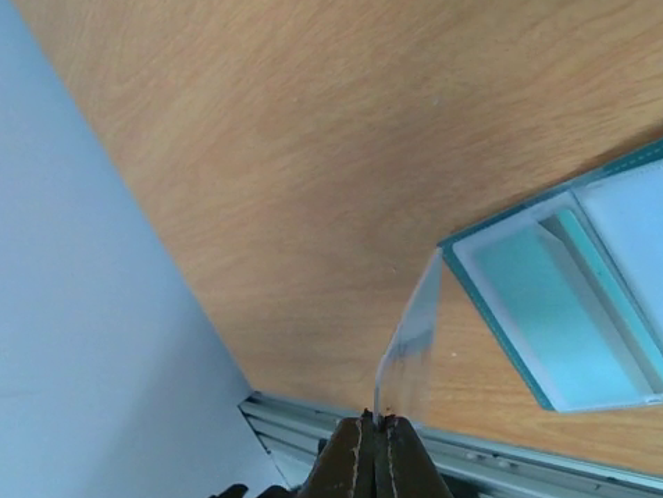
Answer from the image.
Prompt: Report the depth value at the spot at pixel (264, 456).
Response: 72.2 cm.

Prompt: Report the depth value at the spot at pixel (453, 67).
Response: 21.5 cm.

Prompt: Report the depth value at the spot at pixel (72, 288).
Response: 63.1 cm.

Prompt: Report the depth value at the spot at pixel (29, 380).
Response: 60.1 cm.

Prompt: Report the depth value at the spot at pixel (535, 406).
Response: 28.6 cm.

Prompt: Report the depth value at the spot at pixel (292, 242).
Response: 39.2 cm.

